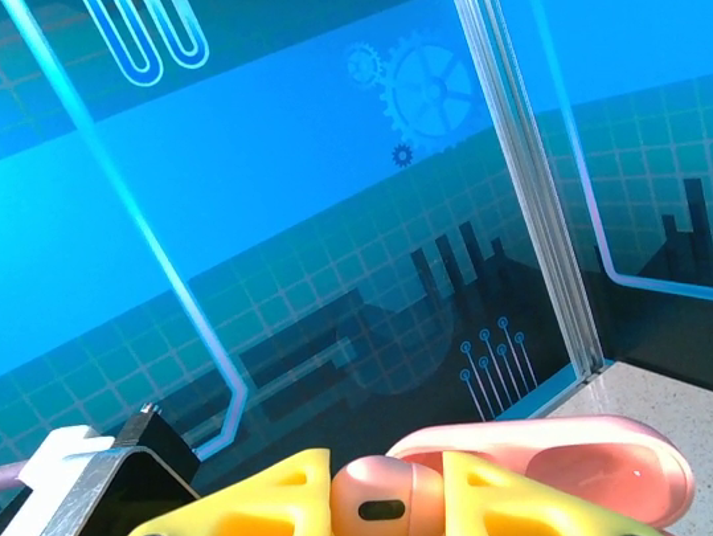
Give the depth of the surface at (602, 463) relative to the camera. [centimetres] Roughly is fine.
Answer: 9 cm.
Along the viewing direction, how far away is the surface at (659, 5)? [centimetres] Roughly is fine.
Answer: 51 cm.
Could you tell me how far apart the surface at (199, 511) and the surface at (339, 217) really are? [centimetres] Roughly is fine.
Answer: 61 cm.
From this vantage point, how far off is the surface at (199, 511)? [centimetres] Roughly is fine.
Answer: 7 cm.
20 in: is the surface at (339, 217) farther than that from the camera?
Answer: Yes.
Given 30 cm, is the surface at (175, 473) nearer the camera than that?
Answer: Yes.
